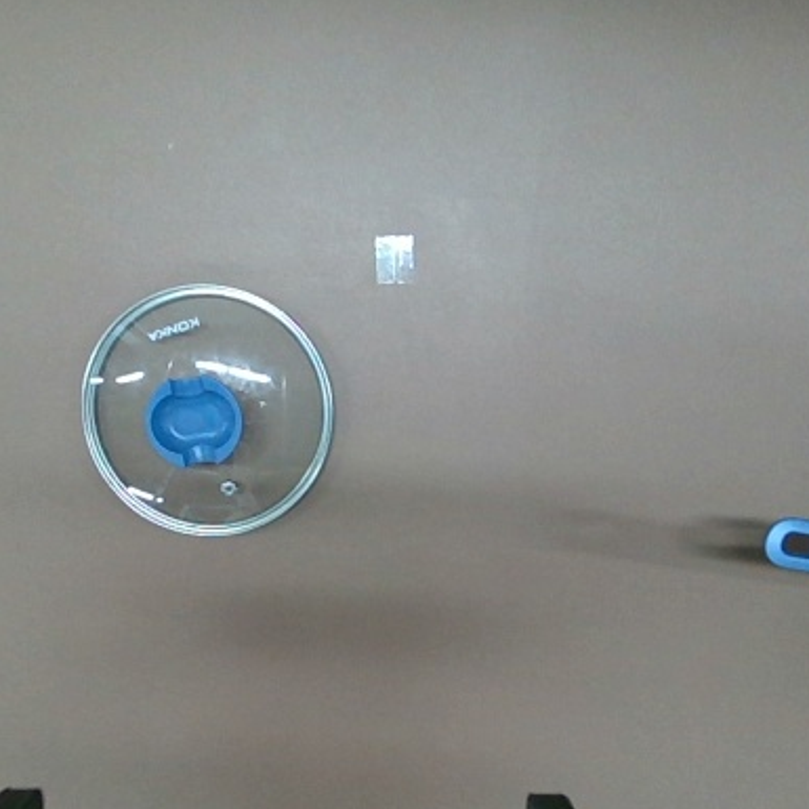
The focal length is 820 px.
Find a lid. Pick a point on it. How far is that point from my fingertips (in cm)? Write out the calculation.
Where the fingertips would meet: pixel (289, 808), depth ≈ 16.4 cm
Lid: pixel (204, 385), depth ≈ 50.4 cm
Ahead = object depth - fingertip depth = 50.4 - 16.4 = 34.0 cm
Right of the fingertips ≈ -7.4 cm
Down from the fingertips ≈ -13.4 cm
Total distance = √(ahead² + right² + down²) = √(34.0² + (-7.4)² + (-13.4)²) = 37.3 cm
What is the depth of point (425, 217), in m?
0.529
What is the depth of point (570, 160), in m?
0.518
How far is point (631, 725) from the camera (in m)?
0.589
